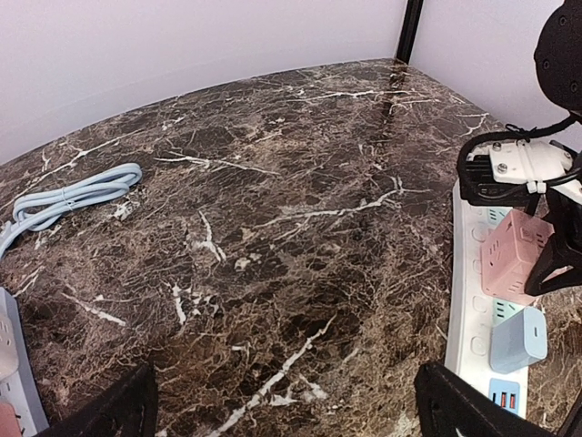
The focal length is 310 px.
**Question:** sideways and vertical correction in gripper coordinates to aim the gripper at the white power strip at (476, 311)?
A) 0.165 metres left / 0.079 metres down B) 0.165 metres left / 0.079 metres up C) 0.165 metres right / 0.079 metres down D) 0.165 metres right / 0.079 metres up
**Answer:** C) 0.165 metres right / 0.079 metres down

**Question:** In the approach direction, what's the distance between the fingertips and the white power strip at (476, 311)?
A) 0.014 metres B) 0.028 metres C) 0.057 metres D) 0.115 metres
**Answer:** D) 0.115 metres

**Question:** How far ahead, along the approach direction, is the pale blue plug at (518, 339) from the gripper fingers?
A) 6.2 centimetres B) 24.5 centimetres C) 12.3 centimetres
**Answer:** A) 6.2 centimetres

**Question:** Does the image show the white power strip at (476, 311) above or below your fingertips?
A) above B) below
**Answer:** A) above

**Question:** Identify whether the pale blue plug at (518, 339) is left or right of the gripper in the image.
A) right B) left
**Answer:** A) right

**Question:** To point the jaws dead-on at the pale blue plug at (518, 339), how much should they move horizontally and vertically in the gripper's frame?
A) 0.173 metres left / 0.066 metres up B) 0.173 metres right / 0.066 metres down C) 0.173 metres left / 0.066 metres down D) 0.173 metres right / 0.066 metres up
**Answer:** B) 0.173 metres right / 0.066 metres down

